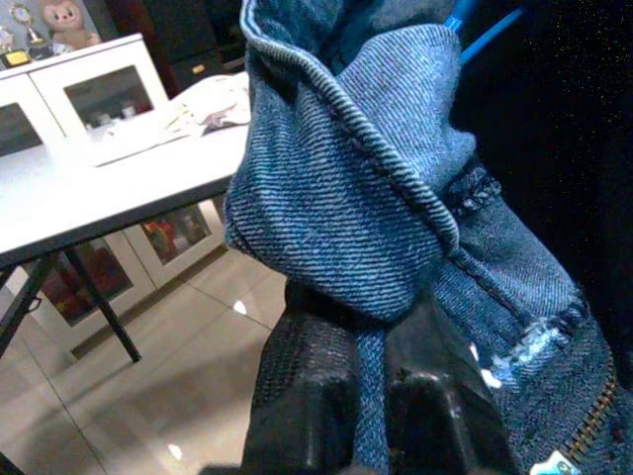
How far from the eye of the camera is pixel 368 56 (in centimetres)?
7.6

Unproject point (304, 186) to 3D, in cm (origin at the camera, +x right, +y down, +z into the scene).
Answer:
(-0.3, -0.9, 6.6)

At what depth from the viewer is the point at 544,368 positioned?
0.308 feet

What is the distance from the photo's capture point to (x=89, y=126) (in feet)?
3.73

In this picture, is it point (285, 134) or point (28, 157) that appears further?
point (28, 157)

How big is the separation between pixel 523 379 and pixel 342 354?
0.178ft

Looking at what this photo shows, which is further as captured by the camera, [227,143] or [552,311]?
[227,143]

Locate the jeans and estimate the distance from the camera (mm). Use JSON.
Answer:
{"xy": [345, 197], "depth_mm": 65}

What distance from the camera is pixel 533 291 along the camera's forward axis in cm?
10.1

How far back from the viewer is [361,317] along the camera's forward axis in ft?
0.22

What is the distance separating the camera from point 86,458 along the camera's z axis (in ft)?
3.21

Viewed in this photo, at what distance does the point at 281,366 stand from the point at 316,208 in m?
0.03

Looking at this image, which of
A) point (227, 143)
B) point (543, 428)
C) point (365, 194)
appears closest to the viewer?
point (365, 194)

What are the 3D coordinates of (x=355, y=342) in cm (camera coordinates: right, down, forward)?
(0.6, 1.7, 6.7)

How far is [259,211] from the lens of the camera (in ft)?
0.22

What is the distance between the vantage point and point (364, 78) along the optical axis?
2.94 inches

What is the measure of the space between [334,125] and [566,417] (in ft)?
0.28
